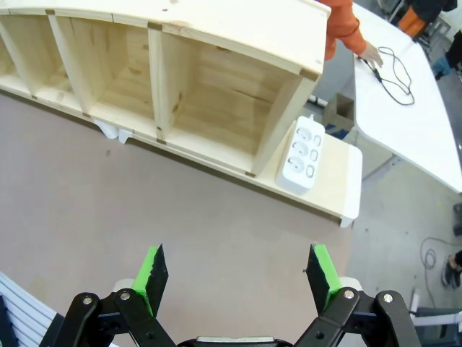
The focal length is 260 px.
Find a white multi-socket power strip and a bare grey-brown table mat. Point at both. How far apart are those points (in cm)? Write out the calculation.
White multi-socket power strip: pixel (304, 154), depth ≈ 52.9 cm
Bare grey-brown table mat: pixel (180, 214), depth ≈ 51.8 cm
Gap across the image ≈ 28.1 cm
Depth gap = 52.9 - 51.8 = 1.1 cm
Total distance = √(gap across the image² + depth gap²) = √(28.1² + 1.1²) = 28.1 cm
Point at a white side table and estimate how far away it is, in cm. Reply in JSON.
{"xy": [411, 137], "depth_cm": 80.1}
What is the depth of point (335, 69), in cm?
212.9
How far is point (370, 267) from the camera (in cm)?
148.2
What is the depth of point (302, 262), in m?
0.52
